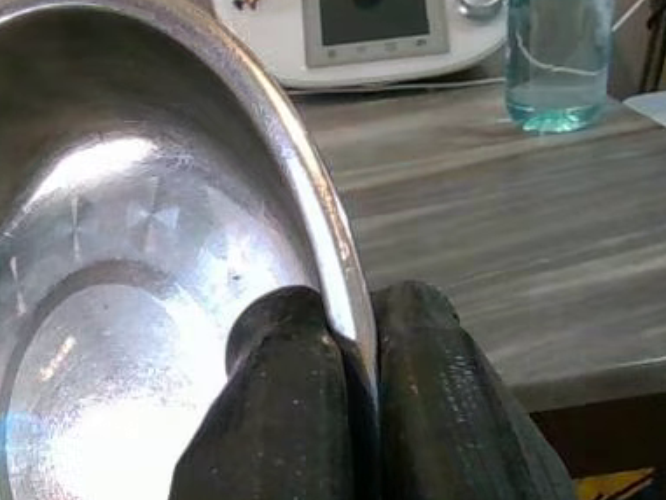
Is the spot at (593, 381) nearer to the camera than the spot at (79, 305), or the other way round?
Answer:
The spot at (79, 305).
Which object has the greater depth, the spot at (76, 20) or the spot at (254, 474)?
Answer:
The spot at (76, 20).
How far does the camera sit from the spot at (383, 380)? Report lengths in cm.
Answer:
7.5 cm.
Are the camera and the spot at (345, 142) separated by more than 22 cm?
Answer:
Yes.
If I drew a straight line from the spot at (254, 474) to the spot at (593, 381), how long would it be? Report lengths in cm.
Answer:
22.7 cm.
